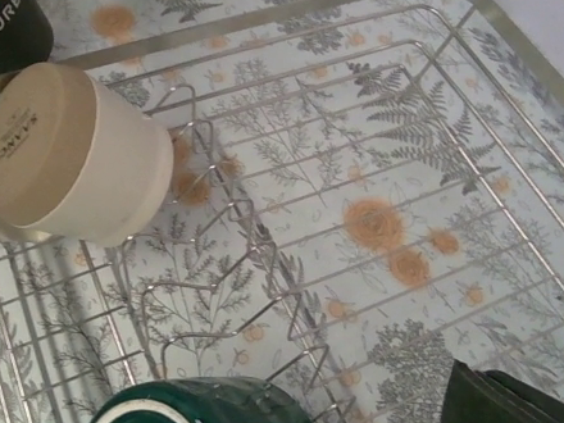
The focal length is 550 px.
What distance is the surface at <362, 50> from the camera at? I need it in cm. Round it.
It's roughly 53 cm from the lens.
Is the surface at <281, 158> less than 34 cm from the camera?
No.
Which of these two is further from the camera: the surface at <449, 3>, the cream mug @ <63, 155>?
Probably the surface at <449, 3>.
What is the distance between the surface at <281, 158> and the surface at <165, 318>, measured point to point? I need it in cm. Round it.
16 cm
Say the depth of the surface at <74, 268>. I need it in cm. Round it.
Close to 37 cm.
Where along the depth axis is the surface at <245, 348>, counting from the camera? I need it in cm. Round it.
Around 37 cm.
